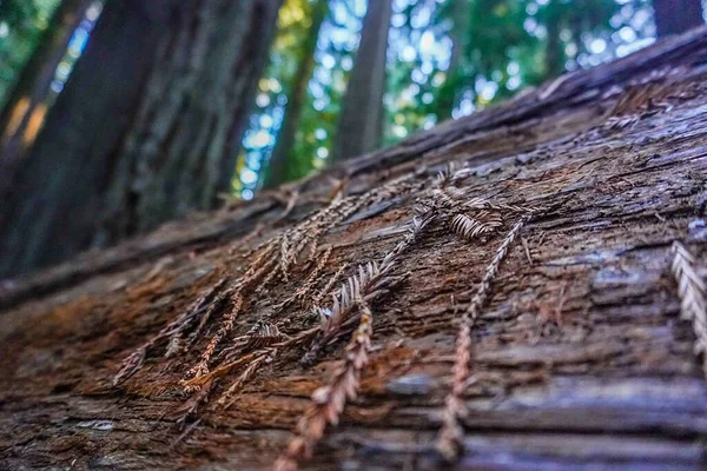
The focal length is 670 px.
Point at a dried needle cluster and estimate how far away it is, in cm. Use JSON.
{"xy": [258, 284], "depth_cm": 27.3}
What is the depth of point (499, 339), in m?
0.185
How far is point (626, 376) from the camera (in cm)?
16.2
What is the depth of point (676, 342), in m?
0.164
